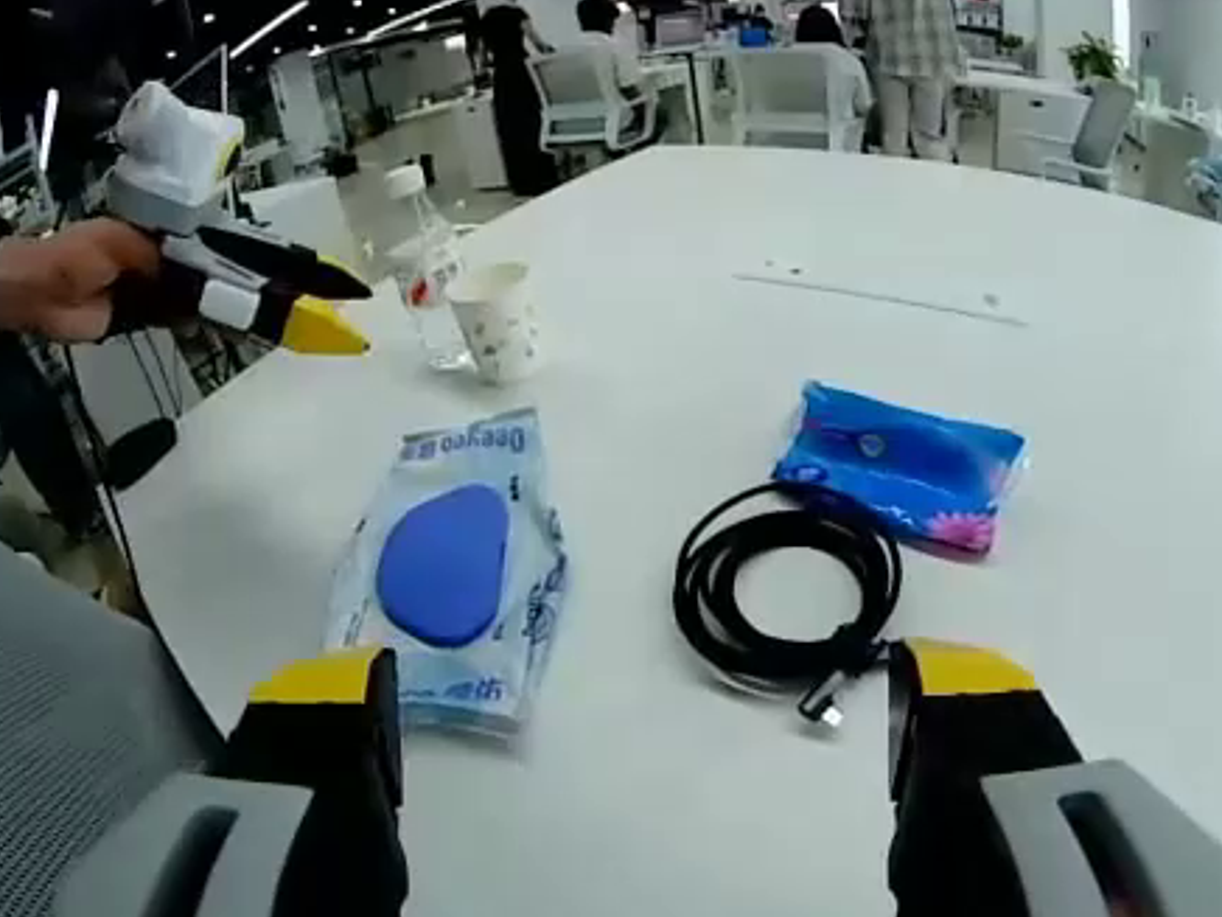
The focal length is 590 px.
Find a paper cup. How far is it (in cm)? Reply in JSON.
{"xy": [491, 298], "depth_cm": 40.8}
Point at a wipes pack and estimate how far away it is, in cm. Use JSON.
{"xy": [452, 567], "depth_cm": 29.2}
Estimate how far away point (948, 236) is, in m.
0.602
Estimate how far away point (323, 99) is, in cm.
483.6
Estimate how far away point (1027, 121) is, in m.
2.085
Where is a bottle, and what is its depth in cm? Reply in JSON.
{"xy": [427, 259], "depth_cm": 43.4}
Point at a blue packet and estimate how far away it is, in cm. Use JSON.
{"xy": [940, 475], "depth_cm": 28.5}
